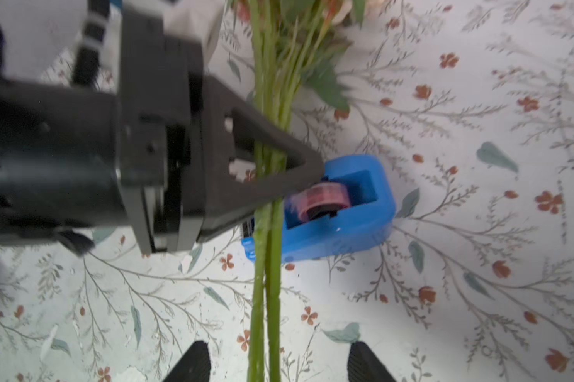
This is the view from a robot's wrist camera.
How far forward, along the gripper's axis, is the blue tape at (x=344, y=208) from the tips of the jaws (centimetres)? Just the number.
9.6
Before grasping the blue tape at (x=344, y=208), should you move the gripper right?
yep
